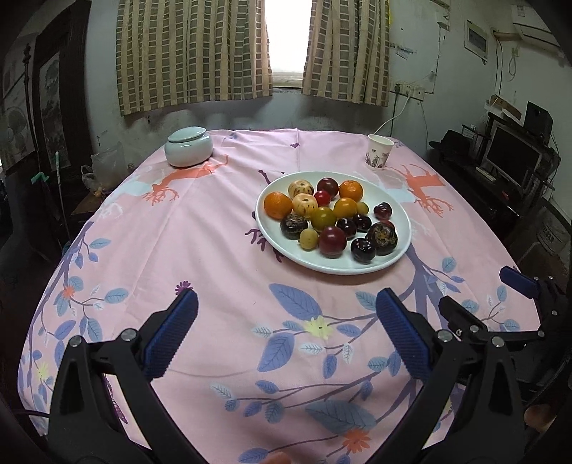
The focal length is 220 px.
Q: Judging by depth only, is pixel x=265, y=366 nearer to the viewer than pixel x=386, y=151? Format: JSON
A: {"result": true}
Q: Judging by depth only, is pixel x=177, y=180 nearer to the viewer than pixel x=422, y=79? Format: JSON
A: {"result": true}
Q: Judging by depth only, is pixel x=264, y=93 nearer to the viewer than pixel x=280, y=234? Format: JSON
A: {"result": false}
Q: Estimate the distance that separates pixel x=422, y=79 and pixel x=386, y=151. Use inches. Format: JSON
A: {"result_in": 39.8}
